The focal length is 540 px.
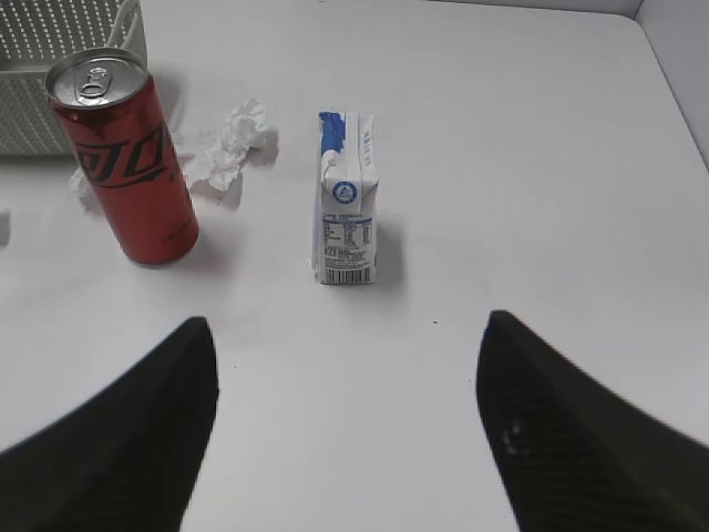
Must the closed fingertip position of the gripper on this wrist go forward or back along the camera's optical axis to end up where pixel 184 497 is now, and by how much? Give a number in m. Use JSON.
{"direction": "back", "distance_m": 0.020}

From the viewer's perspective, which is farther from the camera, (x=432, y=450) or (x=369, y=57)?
(x=369, y=57)

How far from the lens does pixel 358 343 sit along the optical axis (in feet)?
1.174

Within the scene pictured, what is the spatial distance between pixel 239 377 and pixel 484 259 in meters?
0.194

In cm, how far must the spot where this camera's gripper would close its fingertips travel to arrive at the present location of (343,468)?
21.1

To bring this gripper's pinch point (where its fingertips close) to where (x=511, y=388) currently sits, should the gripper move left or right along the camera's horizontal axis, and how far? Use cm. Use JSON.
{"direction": "right", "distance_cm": 3.0}

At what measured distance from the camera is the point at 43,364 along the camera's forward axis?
34.0 cm

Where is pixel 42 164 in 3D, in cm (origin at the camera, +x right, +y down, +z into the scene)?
(-25.8, -6.7, 45.1)

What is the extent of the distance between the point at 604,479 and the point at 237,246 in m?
0.359

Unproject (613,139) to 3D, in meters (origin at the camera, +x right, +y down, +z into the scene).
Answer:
(0.234, -0.097, 0.499)

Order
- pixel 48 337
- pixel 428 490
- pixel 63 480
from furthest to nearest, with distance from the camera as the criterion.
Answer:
pixel 48 337
pixel 428 490
pixel 63 480

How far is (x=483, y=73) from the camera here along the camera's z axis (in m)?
0.558

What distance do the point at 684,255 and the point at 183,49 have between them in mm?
498

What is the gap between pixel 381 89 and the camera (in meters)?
0.534

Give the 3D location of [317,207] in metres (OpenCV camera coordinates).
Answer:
(-0.025, -0.024, 0.339)

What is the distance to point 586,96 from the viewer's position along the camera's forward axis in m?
0.538

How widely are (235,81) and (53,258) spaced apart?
0.242 metres

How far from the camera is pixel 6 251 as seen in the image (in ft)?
1.294

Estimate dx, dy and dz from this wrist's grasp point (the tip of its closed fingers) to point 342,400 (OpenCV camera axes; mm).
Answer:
(-7, 69, 211)

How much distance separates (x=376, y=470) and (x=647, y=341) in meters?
0.203

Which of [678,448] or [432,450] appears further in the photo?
[432,450]

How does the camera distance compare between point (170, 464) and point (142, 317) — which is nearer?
point (170, 464)

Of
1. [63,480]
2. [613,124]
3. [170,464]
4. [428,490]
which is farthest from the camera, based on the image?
[613,124]

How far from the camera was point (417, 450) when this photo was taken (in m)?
0.315

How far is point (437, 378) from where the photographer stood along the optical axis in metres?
0.344

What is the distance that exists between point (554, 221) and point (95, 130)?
33.1 cm

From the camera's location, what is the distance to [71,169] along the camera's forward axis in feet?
1.475
